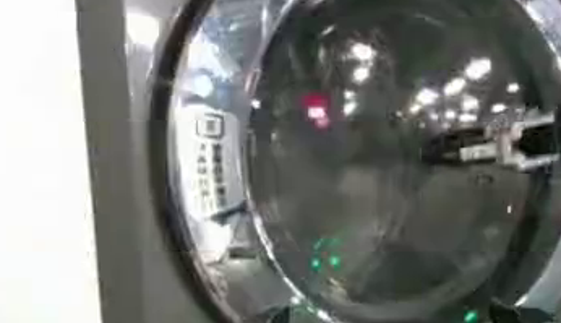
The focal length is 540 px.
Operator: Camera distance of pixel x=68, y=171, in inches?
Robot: Looks like 45 inches.
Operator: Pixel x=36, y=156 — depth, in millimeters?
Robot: Roughly 1138 millimeters from the viewpoint.
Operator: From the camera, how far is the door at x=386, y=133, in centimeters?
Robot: The camera is 62 centimeters from the door at x=386, y=133.
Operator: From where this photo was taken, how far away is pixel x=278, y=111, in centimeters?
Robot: Estimated at 60 centimeters.
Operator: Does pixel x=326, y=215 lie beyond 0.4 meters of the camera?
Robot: yes
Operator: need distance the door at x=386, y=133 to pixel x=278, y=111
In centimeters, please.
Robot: The distance is about 13 centimeters.
